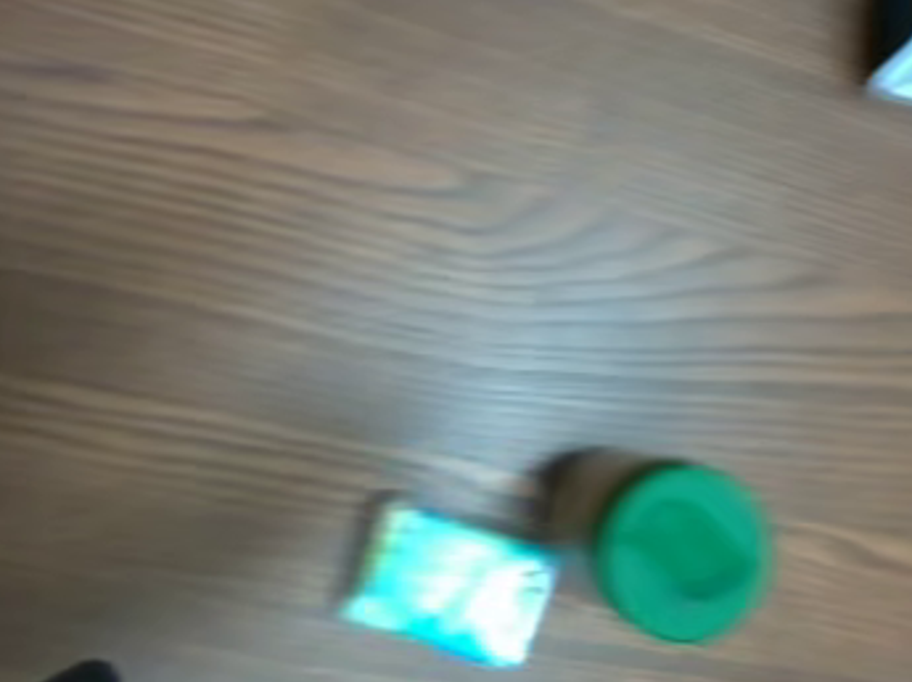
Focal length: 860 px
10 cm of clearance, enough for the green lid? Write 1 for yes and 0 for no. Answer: 1
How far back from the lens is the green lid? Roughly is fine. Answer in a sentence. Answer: Relative to the camera, the green lid sits at a depth of 31 cm.
